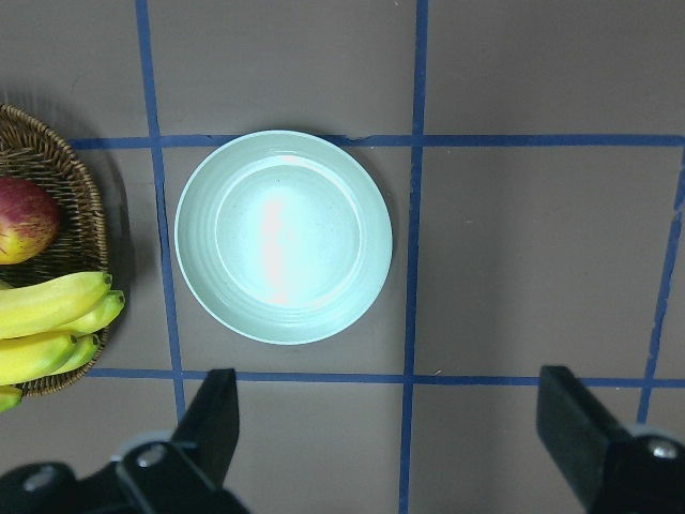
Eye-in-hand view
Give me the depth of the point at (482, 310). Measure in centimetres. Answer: About 48.6 centimetres.
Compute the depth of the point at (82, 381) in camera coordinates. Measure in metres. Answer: About 0.526 metres.
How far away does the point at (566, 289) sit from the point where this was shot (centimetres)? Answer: About 47.7 centimetres.
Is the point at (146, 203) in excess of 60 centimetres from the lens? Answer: No.
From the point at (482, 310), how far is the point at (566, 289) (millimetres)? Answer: About 81 millimetres.
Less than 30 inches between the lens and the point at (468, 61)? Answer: Yes.
